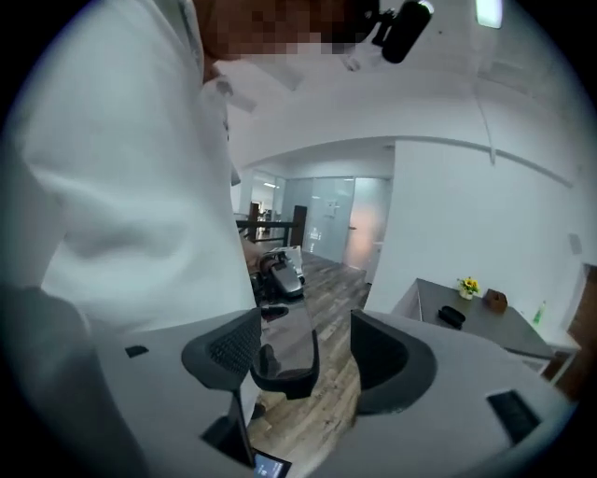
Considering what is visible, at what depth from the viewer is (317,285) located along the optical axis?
2310 millimetres

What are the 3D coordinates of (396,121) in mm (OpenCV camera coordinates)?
(967, -1195, 1008)

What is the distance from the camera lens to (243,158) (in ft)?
8.875

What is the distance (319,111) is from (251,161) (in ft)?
5.297

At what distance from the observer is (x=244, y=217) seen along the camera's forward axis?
3343 mm

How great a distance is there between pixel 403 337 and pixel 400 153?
5.449ft

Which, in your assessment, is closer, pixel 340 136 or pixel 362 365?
pixel 362 365

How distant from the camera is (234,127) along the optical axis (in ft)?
7.960

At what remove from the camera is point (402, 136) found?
3.337ft

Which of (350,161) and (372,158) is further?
(350,161)

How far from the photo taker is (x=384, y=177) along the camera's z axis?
102.55 inches

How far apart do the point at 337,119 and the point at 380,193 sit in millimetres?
1968

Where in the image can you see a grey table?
[496,338]

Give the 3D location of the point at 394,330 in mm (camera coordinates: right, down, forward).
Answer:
(53, 51, 63)

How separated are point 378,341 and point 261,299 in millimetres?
225

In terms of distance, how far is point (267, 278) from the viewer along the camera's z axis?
263 millimetres

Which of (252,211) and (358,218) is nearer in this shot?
(252,211)

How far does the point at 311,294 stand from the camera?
6.601ft
